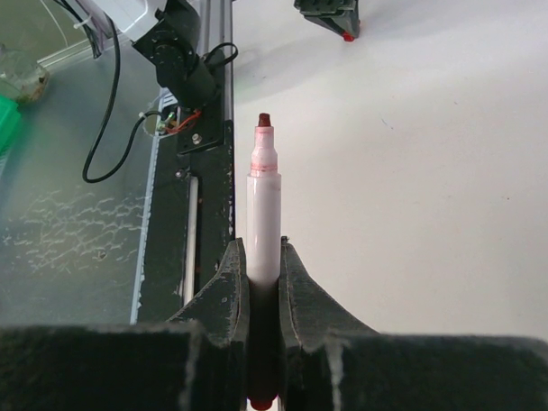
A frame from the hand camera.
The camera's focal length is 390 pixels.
The nearer to the camera, of the surface at 312,80 and the surface at 532,264, is the surface at 532,264.
Between the surface at 412,324 and the surface at 307,266, the more distant from the lens is the surface at 307,266.
The z-distance from the camera to the surface at 207,21 is sixty-nine centimetres.
